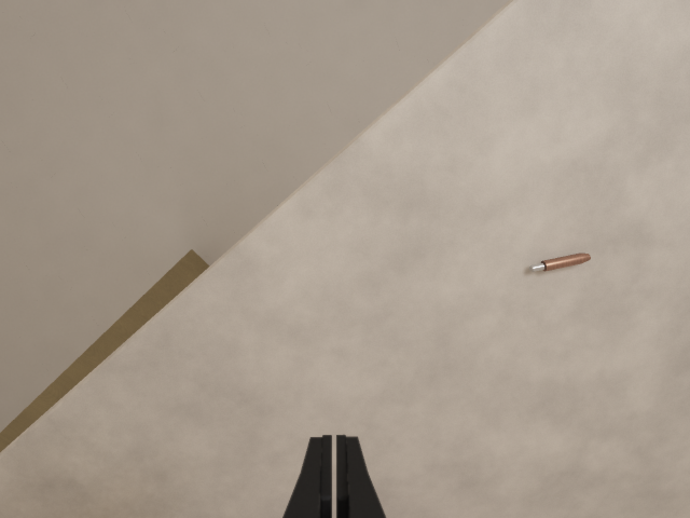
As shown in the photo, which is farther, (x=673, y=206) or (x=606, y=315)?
(x=606, y=315)

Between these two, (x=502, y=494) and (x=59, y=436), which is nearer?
(x=59, y=436)

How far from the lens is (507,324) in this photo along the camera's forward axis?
0.336 metres

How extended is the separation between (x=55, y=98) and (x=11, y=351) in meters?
0.832

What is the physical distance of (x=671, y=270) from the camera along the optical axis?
1.086 feet

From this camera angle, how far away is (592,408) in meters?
0.371

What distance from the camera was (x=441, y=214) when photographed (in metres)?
0.301

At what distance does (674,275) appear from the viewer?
333mm

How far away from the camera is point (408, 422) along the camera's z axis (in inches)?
14.20

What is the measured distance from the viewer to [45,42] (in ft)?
3.358

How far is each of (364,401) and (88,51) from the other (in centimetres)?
119.2

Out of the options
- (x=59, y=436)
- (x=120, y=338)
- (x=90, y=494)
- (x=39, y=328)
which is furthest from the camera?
(x=39, y=328)

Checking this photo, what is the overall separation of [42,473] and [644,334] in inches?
21.72

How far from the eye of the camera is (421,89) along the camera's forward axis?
27.2cm

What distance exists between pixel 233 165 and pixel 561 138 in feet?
3.319

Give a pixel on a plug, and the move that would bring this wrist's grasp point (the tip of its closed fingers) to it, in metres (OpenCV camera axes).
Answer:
(561, 262), offset (0.175, -0.042, 0.220)

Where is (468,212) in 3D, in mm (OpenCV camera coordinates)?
(95, -36, 302)

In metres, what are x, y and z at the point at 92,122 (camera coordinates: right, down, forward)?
(-0.706, -0.381, 1.091)
